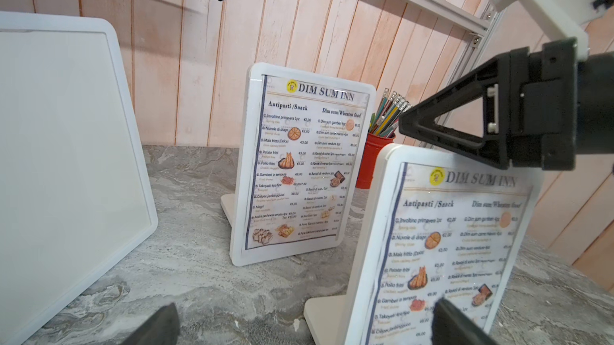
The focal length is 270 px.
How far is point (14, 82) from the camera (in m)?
0.180
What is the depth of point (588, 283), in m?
0.503
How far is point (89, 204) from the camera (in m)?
0.243
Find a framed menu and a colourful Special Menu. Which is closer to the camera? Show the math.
Framed menu: pixel (307, 112), depth ~ 28.4 cm
Colourful Special Menu: pixel (458, 209), depth ~ 20.0 cm
Compare the depths: 20.0 < 28.4
Answer: colourful Special Menu
